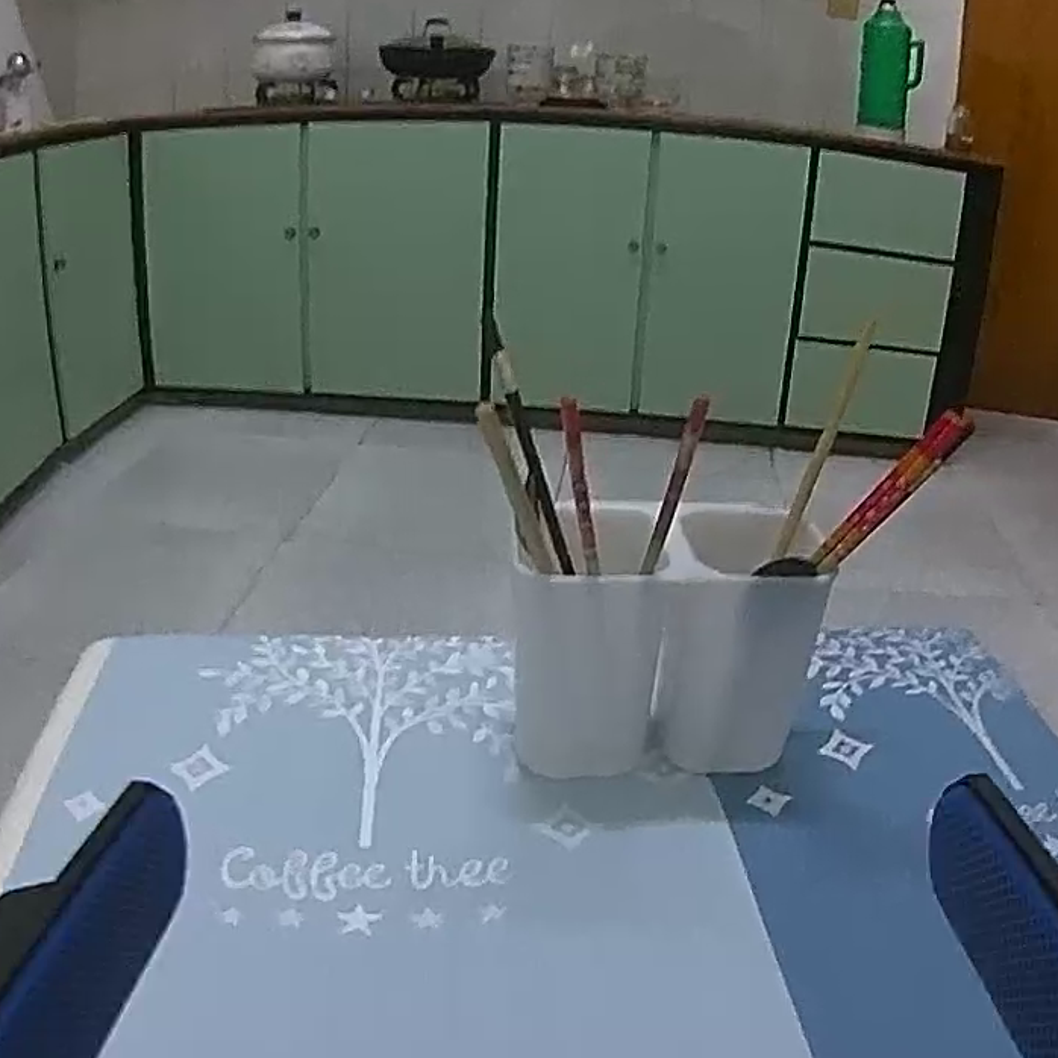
Operator: Would the white utensil holder at pixel (737, 634) be in the half of this photo touching the neighbouring image if the neighbour went on the left?
Robot: No
Operator: If this photo were placed immediately to the right of another photo, would the white utensil holder at pixel (737, 634) be closer to the join than to this photo's outer edge?
Robot: No
